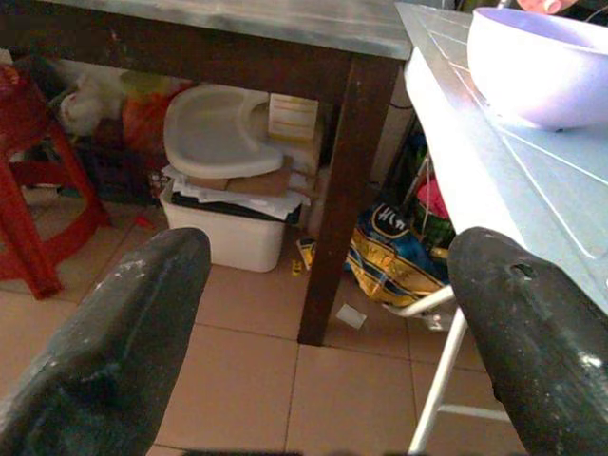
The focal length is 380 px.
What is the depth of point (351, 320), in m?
0.973
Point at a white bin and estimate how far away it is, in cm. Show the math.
Pixel: (245, 242)
Edge pixels: (165, 213), (279, 254)
Size in pixels = √((279 − 165)² + (254 − 213)²) = 121 px
True size ≈ 30.3 cm
Distance from the camera = focal length × true size / size in pixels = 380 × 30.3 / 121 = 95.2 cm
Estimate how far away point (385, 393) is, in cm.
85.5
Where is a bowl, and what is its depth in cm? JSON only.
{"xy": [537, 66], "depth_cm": 24.3}
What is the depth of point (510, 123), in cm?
29.7
